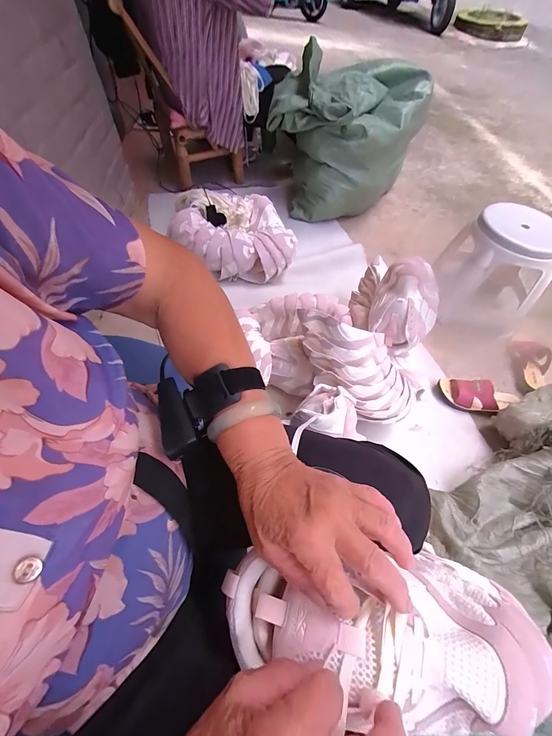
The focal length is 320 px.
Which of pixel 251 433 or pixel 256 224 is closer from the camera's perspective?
pixel 251 433

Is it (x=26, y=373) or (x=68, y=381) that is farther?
(x=68, y=381)

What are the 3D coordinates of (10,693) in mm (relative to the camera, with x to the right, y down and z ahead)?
(-135, 166, 161)

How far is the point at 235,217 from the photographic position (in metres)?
1.07

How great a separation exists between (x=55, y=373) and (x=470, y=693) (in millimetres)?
332

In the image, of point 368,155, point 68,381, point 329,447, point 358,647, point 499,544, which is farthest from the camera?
point 368,155

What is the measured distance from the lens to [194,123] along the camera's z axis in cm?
116.2

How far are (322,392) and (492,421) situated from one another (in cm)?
52.8

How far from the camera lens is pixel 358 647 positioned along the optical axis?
8.52 inches

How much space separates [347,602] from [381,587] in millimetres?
25

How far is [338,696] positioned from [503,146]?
2652 millimetres

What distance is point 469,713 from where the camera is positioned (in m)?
0.23

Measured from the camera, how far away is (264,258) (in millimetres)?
1030

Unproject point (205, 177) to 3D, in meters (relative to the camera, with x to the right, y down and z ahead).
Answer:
(-0.332, -0.900, 1.493)

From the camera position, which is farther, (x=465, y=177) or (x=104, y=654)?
(x=465, y=177)

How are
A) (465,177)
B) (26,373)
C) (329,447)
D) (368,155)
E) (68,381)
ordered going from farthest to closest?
(465,177) > (368,155) > (329,447) > (68,381) > (26,373)

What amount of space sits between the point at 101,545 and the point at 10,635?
5.9 cm

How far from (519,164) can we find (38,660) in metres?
2.69

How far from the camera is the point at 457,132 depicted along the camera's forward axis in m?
1.96

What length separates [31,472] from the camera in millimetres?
175

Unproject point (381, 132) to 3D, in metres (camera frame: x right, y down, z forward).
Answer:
(0.379, -0.848, 1.139)

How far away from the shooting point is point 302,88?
107.5 centimetres

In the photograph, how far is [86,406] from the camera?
7.84 inches
